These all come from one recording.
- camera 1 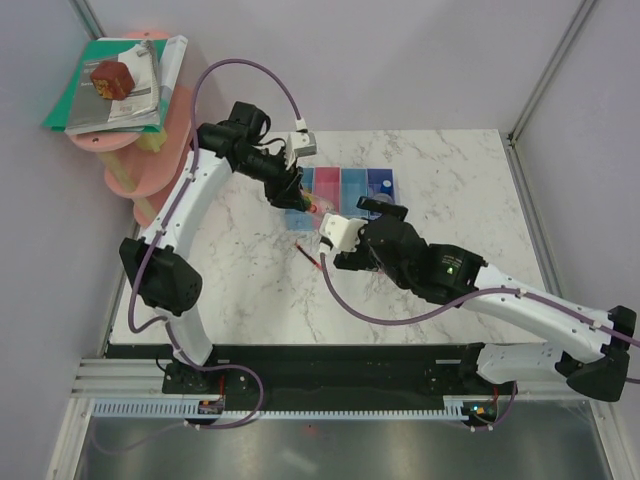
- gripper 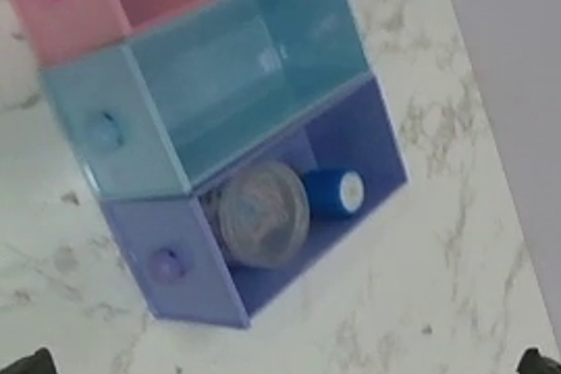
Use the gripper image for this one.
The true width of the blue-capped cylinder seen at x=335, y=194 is 3.3 cm.
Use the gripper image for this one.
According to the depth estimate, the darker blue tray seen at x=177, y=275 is 41.8 cm from the camera.
